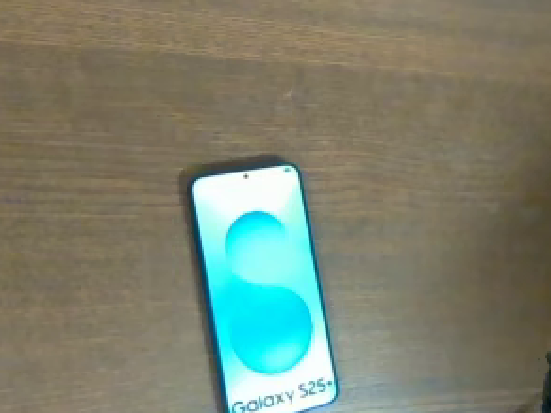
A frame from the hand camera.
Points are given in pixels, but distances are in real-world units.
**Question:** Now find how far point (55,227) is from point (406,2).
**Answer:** approx 0.305 meters

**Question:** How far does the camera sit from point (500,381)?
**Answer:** About 0.465 meters from the camera.

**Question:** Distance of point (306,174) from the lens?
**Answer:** Around 0.422 meters.

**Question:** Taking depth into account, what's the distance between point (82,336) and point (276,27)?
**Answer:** Approximately 0.240 meters.

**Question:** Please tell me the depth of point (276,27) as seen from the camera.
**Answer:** The camera is 0.423 meters from point (276,27).

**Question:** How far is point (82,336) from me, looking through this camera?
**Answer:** I'd estimate 0.360 meters.

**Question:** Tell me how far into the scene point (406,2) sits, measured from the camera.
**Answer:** It's about 0.465 meters away.

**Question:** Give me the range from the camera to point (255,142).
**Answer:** Close to 0.411 meters.

